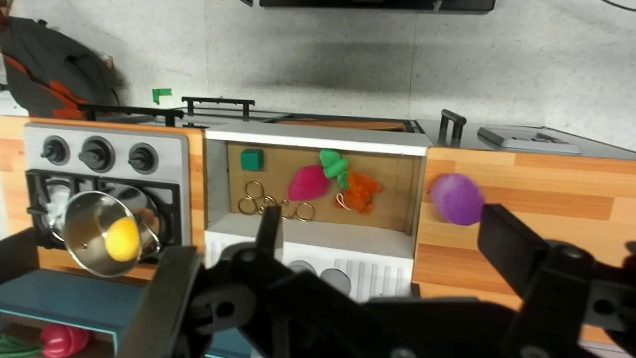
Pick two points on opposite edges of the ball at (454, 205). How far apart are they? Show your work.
Actual span ≈ 6.3 cm
Edges: (450, 223), (463, 174)
Span in the image = √((463 − 450)² + (223 − 174)²) = 51 px
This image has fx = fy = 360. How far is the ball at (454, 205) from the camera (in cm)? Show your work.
Depth = focal length × actual span / span in the image = 360 × 6.3 / 51 = 44.5 cm
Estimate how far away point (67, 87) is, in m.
1.118
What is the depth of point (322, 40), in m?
1.048
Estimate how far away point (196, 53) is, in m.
1.139
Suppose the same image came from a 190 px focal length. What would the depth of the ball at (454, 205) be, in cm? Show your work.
Depth = focal length × actual span / span in the image = 190 × 6.3 / 51 = 23.5 cm
